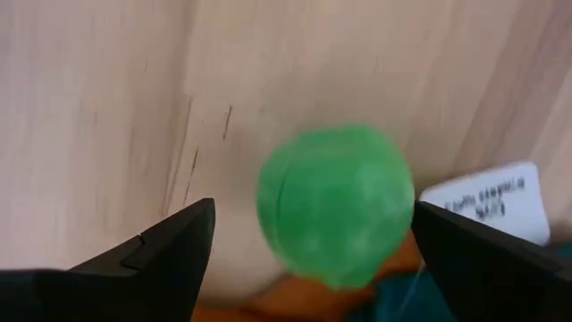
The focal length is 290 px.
To line the gripper up with the white card, it should move 0.074m to the right and 0.002m up.
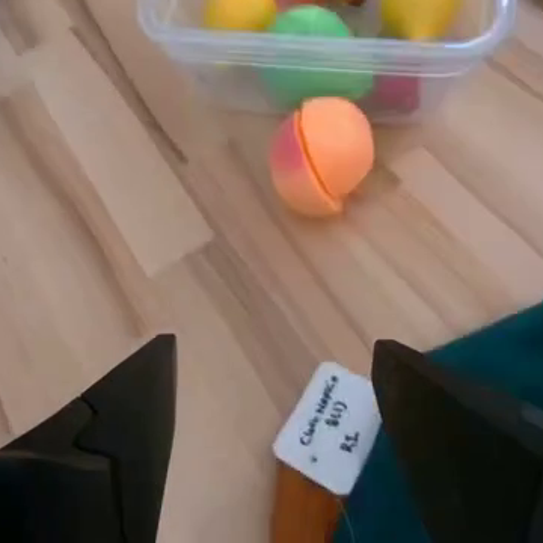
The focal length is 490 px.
To line the gripper up with the container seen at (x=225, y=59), it should move 0.010m to the left and 0.070m up.
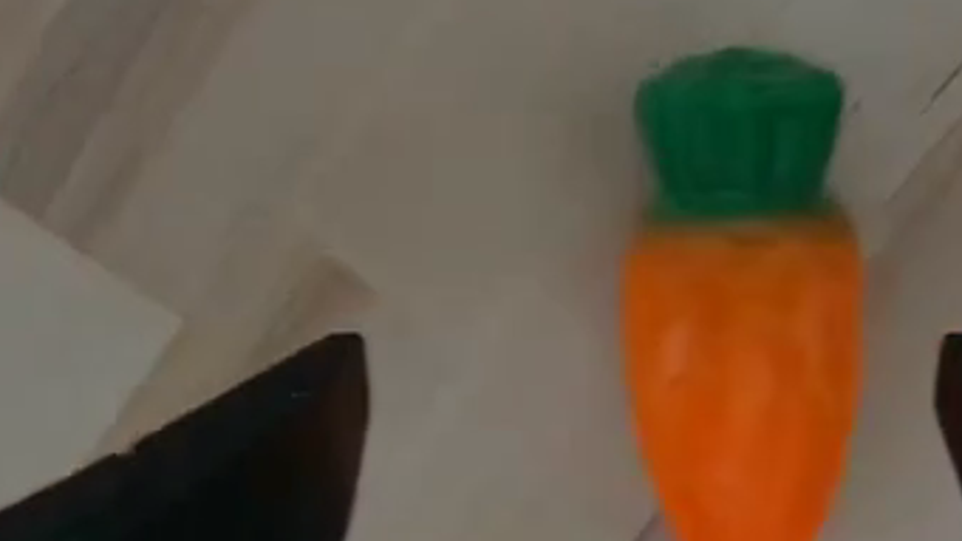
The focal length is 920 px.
To line the gripper up with the carrot seen at (x=742, y=262), it should move 0.015m to the right and 0.004m up.
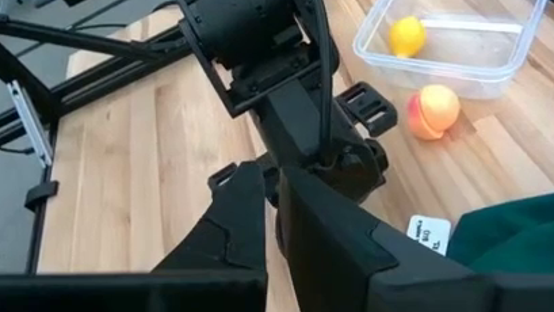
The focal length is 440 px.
To line the gripper up with the white card, it should move 0.185m to the right and 0.194m down.
